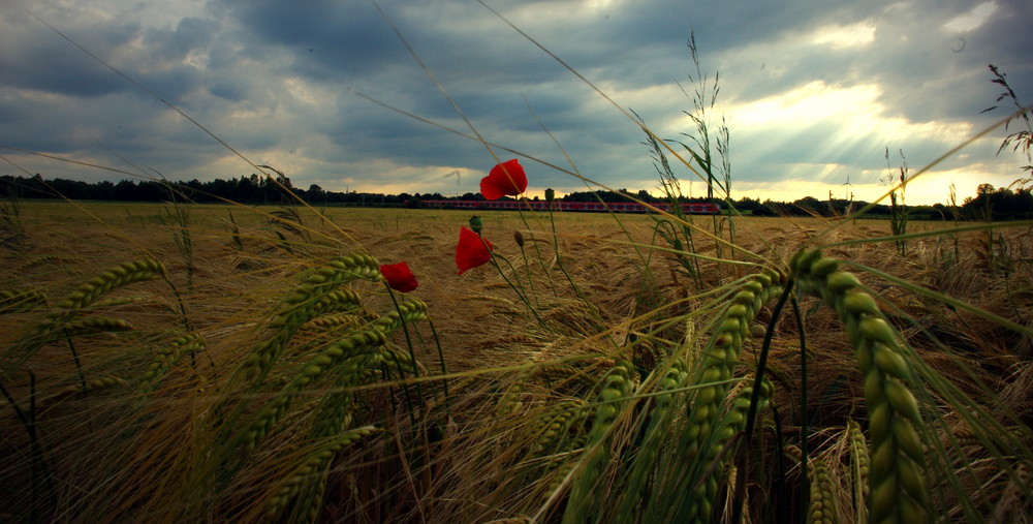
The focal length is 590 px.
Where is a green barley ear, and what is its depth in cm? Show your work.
Position in the image: (83, 302)
Edges: (11, 351), (154, 260)
Size in pixels = √((154 − 11)² + (351 − 260)²) = 169 px
True size ≈ 8.0 cm
Distance from the camera = focal length × true size / size in pixels = 590 × 8.0 / 169 = 27.9 cm
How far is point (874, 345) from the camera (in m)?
0.147
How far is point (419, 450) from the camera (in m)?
0.283
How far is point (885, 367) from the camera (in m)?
0.144
